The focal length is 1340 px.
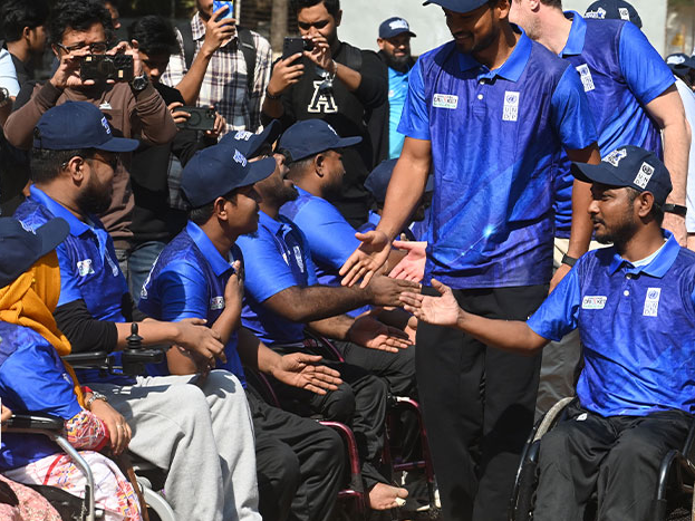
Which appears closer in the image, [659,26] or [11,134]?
[11,134]

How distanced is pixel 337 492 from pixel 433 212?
1.19 metres

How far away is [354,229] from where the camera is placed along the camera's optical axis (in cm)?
686

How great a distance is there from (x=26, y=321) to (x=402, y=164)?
1.76 m

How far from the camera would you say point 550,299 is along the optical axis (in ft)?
16.2

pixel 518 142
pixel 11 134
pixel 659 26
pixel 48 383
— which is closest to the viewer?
pixel 48 383

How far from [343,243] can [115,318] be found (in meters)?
1.60

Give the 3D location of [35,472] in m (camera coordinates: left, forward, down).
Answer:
(1.00, 4.28, 0.68)

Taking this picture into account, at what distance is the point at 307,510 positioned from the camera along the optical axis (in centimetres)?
534

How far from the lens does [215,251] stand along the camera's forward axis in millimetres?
5325

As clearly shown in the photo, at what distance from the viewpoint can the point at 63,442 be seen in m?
4.19

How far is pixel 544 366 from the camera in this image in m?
6.85

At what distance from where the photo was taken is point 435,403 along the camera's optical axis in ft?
17.1

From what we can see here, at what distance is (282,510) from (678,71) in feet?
13.3

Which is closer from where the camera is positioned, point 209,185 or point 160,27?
point 209,185

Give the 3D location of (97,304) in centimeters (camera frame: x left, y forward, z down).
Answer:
(93, 499, 16)

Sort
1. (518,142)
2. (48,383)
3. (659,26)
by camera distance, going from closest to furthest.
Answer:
(48,383), (518,142), (659,26)

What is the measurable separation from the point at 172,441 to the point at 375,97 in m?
3.41

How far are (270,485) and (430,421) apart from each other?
68 centimetres

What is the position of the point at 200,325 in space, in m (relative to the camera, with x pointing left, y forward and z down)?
(0.55, 4.98, 0.24)

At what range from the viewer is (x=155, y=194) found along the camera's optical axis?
6.62m

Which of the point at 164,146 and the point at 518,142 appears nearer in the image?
the point at 518,142

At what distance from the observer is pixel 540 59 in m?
5.08
